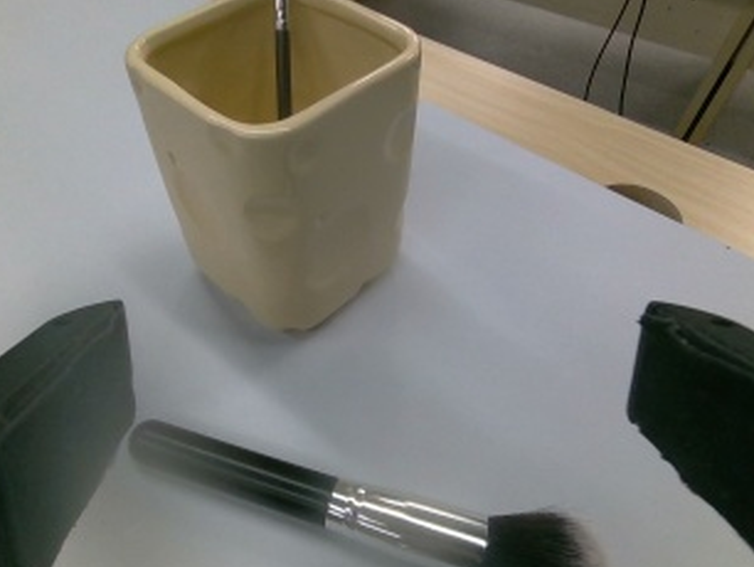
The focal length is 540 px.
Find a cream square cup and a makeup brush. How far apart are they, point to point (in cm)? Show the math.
Cream square cup: pixel (287, 188), depth: about 16.4 cm
Makeup brush: pixel (533, 546), depth: about 15.8 cm
Gap across the image: about 13.0 cm
Depth gap = 16.4 - 15.8 = 0.6 cm
Total distance = sqrt(gap across the image^2 + depth gap^2) = sqrt(13.0^2 + 0.6^2) = 13.0 cm
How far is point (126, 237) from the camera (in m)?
0.273
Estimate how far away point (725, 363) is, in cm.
6.9
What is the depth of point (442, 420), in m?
0.208
